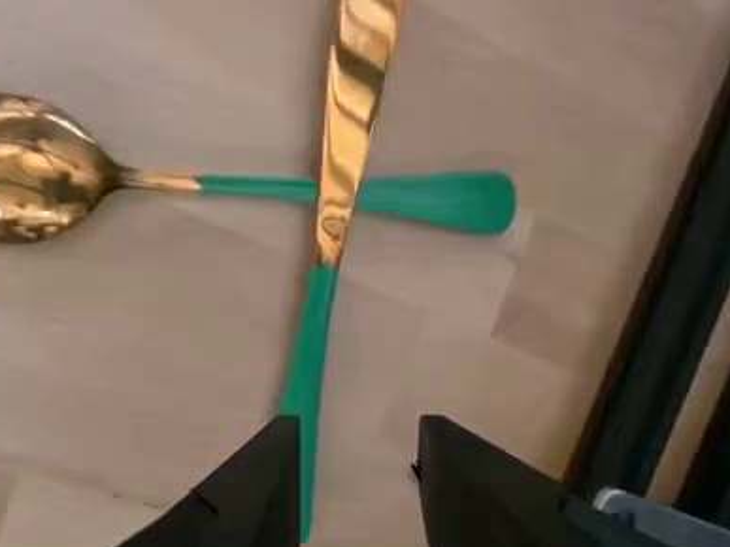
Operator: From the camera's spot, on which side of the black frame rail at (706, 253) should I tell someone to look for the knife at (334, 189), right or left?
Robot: left
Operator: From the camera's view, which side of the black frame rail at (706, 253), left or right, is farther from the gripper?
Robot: right
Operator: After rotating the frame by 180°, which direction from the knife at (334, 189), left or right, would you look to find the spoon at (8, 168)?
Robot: right
